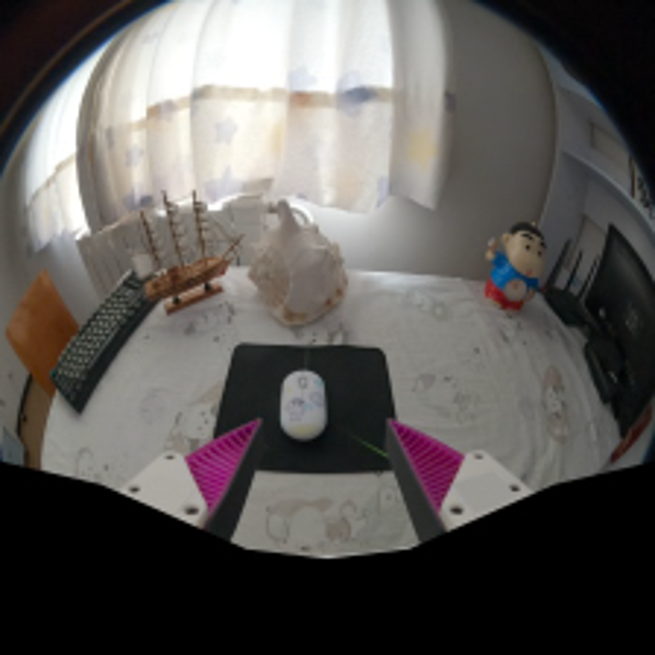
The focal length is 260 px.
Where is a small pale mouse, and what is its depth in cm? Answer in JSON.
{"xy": [302, 404], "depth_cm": 30.9}
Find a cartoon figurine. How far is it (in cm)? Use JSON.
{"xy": [513, 282], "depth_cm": 47.5}
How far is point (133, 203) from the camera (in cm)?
58.9
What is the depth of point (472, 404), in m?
0.355
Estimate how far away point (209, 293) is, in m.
0.489
